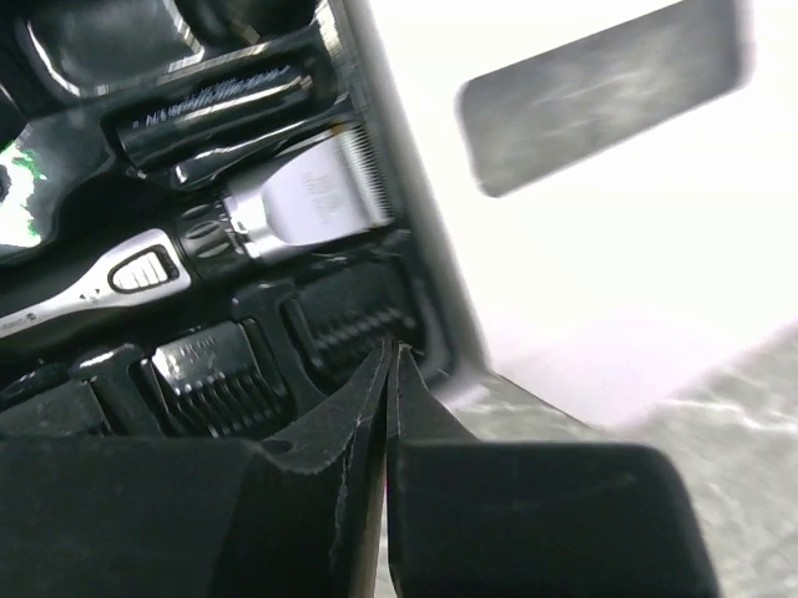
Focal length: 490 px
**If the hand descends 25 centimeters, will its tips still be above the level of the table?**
No

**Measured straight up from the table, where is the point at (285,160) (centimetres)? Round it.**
It's 4 centimeters up.

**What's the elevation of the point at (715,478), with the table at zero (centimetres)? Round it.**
It's 0 centimeters up.

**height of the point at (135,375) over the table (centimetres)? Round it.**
It's 5 centimeters up.

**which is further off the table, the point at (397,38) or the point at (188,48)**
The point at (397,38) is higher.

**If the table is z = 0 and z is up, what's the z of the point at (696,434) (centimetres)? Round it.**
It's 0 centimeters up.

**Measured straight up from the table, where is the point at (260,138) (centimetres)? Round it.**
Its height is 5 centimeters.

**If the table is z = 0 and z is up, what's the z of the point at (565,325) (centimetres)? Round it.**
Its height is 6 centimeters.

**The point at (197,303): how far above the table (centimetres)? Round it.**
Its height is 5 centimeters.

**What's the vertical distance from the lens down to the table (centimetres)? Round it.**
The camera is at 24 centimeters.

